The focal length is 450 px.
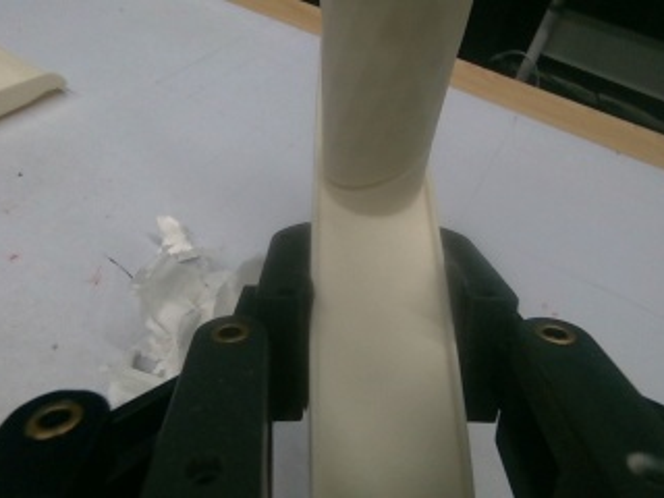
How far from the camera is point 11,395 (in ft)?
0.58

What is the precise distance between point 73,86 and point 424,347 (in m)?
0.34

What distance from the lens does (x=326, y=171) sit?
102 mm

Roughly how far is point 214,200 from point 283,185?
0.139 feet

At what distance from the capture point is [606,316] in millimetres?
240

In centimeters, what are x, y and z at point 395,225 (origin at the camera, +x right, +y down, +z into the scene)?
(1.4, -0.5, 9.7)

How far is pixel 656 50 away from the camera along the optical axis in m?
1.33

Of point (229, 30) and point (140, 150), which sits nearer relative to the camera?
point (140, 150)

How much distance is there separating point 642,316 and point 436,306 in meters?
0.22

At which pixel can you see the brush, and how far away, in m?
[389, 395], 0.077 m

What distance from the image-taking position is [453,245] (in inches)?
3.83

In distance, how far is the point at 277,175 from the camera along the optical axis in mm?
282

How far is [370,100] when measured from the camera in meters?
0.08

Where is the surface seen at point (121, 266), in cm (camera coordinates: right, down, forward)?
(-10.5, 0.9, 22.3)

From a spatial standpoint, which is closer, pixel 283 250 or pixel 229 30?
pixel 283 250

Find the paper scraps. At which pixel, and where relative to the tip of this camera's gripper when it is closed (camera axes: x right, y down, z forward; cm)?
(175,297), offset (-8.2, 1.7, 10.0)

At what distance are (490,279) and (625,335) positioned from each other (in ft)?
0.65

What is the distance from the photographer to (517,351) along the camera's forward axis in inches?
2.77

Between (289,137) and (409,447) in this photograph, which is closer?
(409,447)
